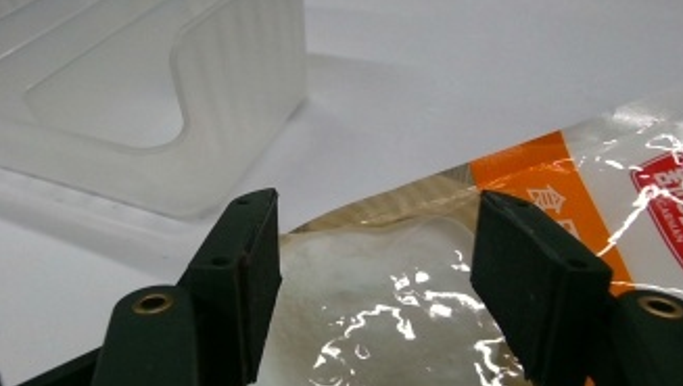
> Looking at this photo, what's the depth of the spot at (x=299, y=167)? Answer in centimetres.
25.1 centimetres
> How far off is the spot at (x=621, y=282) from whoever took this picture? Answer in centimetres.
14.1 centimetres
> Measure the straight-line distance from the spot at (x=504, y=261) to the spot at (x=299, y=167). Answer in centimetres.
17.3 centimetres
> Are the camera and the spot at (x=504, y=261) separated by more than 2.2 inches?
yes
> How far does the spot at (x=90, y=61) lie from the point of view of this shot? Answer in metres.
0.236 metres
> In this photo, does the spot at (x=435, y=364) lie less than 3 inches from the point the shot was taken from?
no
